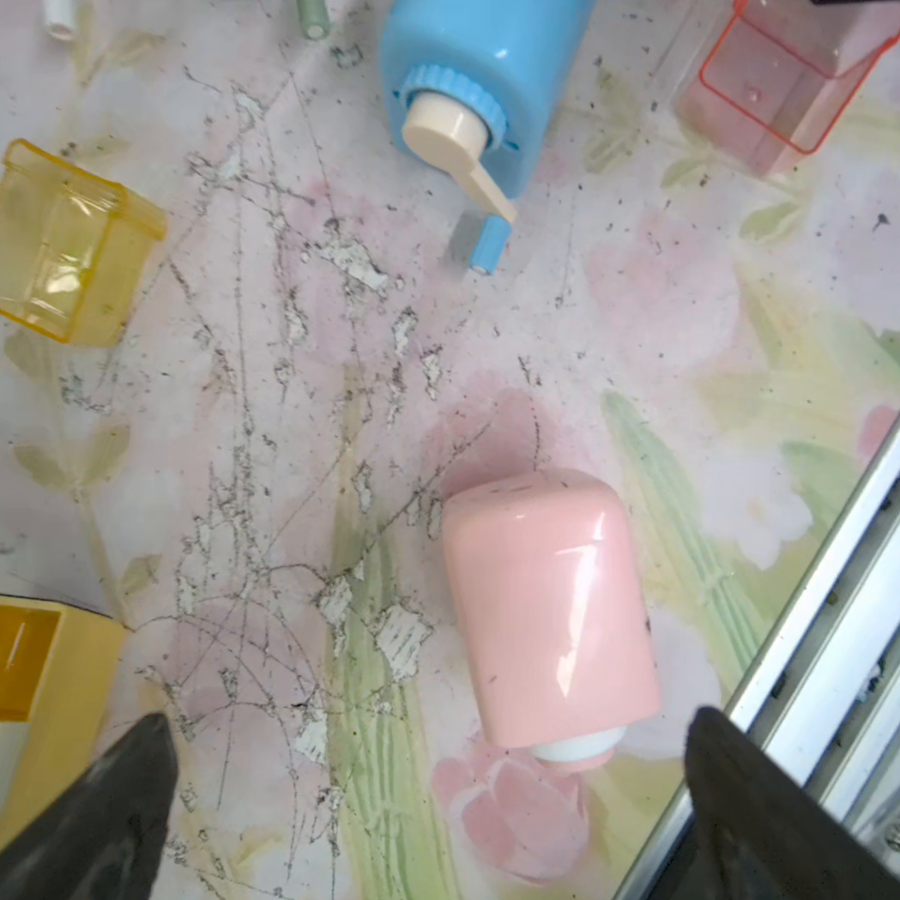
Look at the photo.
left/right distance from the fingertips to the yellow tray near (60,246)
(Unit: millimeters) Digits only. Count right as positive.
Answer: -155
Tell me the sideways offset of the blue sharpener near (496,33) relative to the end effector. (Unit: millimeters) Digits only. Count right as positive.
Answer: +17
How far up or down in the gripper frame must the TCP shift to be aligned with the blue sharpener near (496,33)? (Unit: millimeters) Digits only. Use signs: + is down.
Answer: -104
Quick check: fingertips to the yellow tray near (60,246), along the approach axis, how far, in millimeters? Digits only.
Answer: 184
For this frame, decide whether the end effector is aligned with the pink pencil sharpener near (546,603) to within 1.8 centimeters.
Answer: No.
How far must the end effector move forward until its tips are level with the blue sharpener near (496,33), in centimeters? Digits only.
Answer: 12
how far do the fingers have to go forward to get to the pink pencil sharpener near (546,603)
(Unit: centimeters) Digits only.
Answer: 6
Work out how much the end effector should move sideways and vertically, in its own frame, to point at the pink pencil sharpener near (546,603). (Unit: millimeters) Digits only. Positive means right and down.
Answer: (+31, +25)
